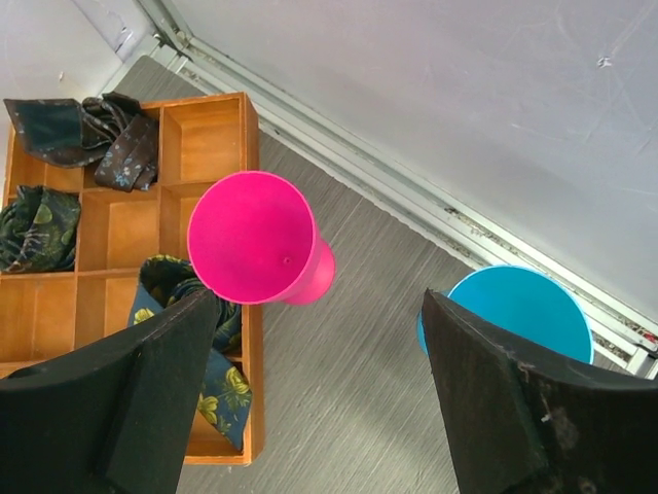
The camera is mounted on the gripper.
Q1. If the gripper is at the image centre, which way, left or right, must it move in the image to get away from the compartmented wooden tray at (53, 313)?
A: right
B: left
A1. A

Q2. If this photo were flipped horizontally, would the turquoise plastic cup appear on the left or right side of the gripper?
A: left
B: right
A2. A

